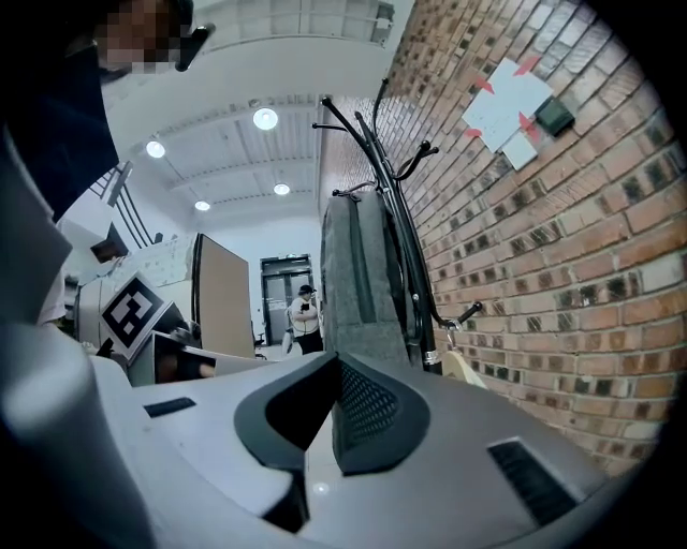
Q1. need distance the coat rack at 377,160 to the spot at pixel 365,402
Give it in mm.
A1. Approximately 456 mm

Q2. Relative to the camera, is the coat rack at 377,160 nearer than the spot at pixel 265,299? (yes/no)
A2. Yes

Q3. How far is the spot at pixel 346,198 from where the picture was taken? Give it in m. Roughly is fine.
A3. Approximately 0.25 m

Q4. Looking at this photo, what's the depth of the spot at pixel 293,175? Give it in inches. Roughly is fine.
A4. Approximately 164 in

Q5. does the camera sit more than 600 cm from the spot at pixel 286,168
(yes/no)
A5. No

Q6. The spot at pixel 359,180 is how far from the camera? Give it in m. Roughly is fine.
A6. Approximately 1.51 m

